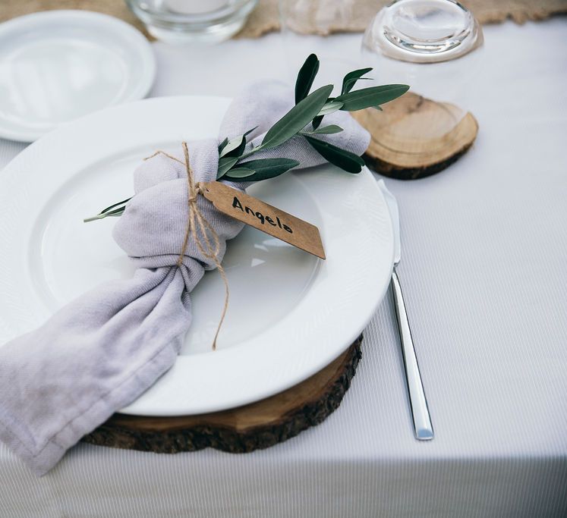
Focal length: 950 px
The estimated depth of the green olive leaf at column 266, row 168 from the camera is 62.3 centimetres.
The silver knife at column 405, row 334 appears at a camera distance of 61.0 centimetres.
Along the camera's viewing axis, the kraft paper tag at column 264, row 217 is 60.3 centimetres out.
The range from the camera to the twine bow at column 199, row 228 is 59.6 centimetres.
